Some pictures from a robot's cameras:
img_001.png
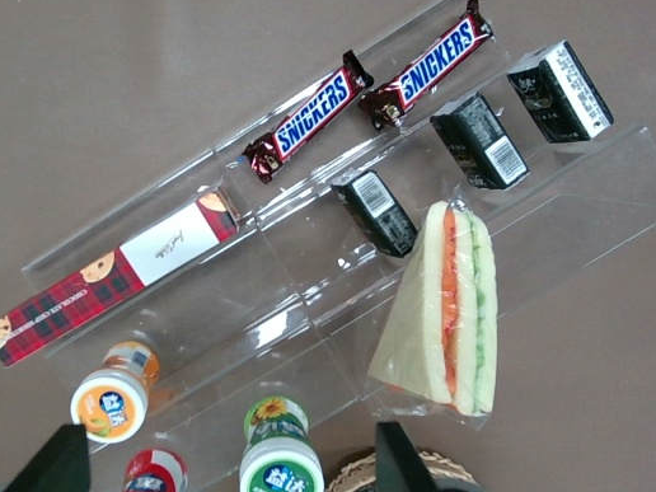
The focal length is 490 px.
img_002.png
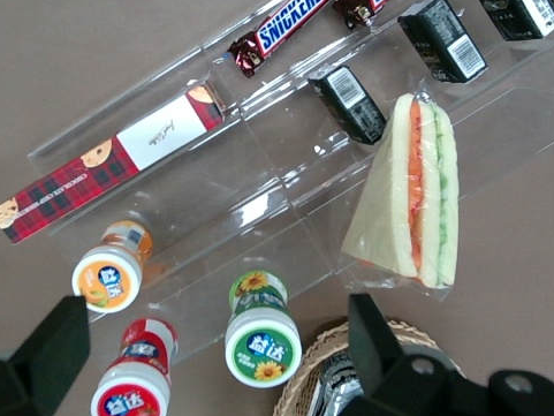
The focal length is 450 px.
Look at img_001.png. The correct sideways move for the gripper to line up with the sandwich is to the right.
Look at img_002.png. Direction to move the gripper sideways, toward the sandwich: right.
